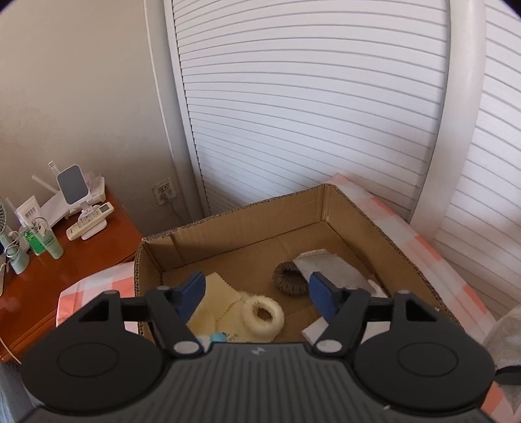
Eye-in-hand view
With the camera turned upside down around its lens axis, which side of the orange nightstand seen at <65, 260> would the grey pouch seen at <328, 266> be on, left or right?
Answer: Left.
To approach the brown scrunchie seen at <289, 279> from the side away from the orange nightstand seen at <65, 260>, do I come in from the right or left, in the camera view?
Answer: Right.
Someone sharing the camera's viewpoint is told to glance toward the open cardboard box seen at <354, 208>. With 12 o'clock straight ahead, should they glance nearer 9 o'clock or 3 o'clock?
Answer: 3 o'clock.
